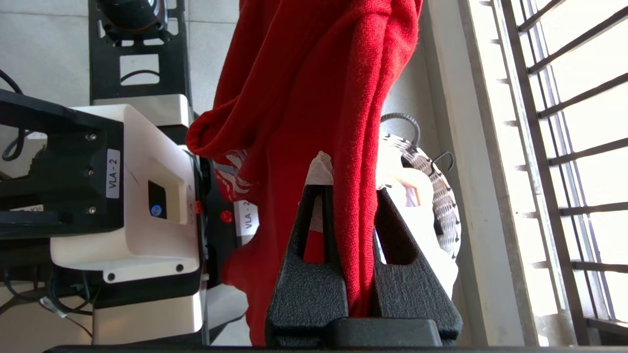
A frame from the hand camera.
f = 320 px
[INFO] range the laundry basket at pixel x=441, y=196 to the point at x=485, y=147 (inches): 10.8
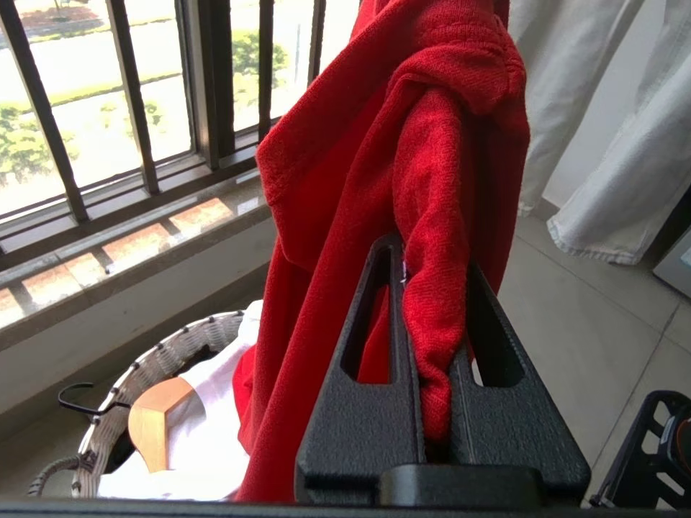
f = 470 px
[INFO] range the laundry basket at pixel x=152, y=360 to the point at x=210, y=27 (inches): 21.1
